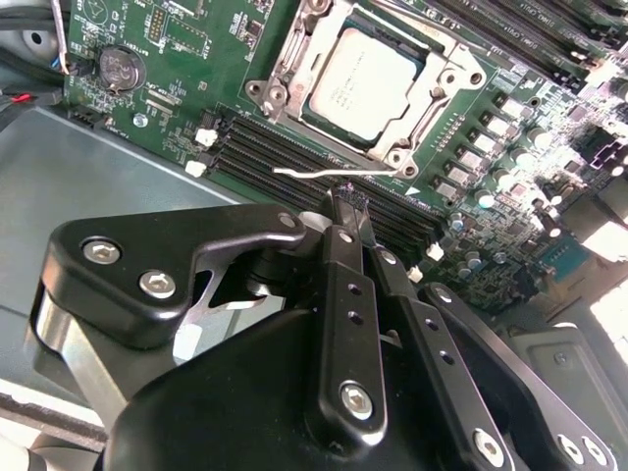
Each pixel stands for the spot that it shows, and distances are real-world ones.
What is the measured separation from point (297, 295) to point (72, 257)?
2.32 inches

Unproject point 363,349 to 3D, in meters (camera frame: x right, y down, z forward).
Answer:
(0.010, 0.023, 0.075)

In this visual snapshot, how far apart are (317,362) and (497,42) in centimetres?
17.4

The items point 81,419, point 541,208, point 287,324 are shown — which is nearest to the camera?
point 287,324

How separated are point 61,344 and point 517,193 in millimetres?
222

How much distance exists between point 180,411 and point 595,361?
0.681ft

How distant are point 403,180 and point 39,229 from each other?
0.180 metres

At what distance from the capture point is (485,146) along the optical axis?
0.650ft

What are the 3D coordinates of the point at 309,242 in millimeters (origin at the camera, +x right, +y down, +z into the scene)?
(-1, 3, 119)

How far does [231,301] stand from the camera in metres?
0.105

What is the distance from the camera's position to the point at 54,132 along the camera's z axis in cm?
20.8

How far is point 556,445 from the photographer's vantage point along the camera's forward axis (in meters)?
0.077

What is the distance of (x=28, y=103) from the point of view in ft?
0.644

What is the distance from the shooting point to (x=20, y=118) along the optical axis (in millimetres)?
203

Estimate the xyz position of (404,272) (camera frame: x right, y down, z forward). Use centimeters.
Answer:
(2.9, 1.2, 12.3)

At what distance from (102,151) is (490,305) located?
0.264 meters

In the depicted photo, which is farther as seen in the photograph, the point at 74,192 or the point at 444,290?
the point at 74,192

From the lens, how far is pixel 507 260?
0.245 m

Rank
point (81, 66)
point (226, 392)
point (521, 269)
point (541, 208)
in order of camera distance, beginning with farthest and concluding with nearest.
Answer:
point (521, 269)
point (541, 208)
point (81, 66)
point (226, 392)

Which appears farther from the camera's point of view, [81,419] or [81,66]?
[81,66]

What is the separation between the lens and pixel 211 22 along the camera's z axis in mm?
187

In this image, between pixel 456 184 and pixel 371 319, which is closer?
pixel 371 319

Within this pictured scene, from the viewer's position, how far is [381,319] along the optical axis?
0.343ft
